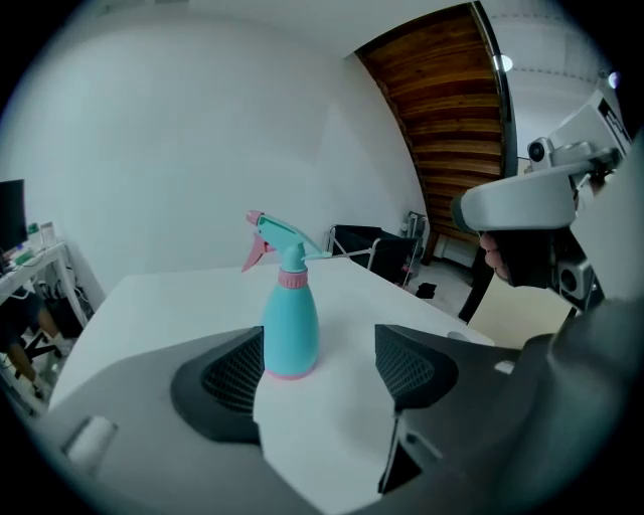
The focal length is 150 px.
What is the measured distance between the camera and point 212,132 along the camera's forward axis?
669 mm

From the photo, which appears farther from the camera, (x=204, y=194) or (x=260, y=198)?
(x=260, y=198)

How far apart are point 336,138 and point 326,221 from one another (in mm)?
757

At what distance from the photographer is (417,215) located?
6.449 ft

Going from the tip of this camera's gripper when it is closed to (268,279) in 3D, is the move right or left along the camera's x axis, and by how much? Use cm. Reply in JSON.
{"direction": "left", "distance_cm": 15.8}

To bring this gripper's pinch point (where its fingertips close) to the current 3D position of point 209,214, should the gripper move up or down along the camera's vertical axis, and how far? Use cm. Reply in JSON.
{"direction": "up", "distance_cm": 31.4}

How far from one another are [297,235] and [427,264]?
3898 millimetres

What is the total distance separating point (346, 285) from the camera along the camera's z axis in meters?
0.437

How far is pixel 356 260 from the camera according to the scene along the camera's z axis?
1142 mm

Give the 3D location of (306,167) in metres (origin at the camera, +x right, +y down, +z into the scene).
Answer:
(-0.116, -0.684, 1.097)

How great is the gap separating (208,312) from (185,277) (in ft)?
0.596

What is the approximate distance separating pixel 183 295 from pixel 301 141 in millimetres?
1208

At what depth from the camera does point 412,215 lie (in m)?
1.948

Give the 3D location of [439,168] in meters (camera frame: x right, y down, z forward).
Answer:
(1.645, -1.196, 1.632)

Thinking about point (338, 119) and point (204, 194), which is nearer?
point (204, 194)

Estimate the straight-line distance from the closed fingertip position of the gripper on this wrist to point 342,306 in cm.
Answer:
24.2

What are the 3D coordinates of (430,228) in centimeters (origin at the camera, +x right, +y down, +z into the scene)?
(239.6, -55.7, 289.8)

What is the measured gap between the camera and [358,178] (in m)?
1.410

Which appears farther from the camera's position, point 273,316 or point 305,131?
point 305,131

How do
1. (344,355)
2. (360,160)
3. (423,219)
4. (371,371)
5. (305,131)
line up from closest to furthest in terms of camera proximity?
(371,371)
(344,355)
(305,131)
(360,160)
(423,219)

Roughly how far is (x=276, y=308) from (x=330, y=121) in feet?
4.883

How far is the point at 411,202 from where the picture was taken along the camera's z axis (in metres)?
2.113

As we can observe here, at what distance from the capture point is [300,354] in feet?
0.495

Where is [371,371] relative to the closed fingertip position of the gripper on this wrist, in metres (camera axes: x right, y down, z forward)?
(0.068, 0.123, 0.078)

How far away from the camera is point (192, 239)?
2.753 ft

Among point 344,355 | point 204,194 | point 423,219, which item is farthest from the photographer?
point 423,219

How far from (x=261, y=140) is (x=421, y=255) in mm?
2709
